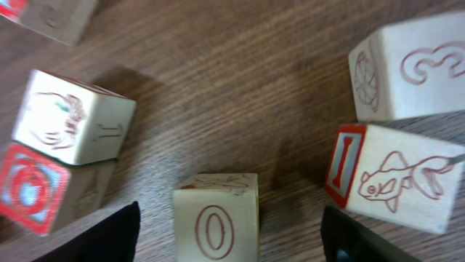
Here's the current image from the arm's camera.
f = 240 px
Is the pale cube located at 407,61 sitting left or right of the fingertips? Right, judging by the image.
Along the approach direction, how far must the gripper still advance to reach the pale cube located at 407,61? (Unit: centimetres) Estimated 0.6 centimetres.
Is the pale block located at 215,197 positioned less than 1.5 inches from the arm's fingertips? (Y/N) Y
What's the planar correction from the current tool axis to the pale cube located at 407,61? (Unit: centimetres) You'd move 5.7 centimetres to the right and 6.0 centimetres up.
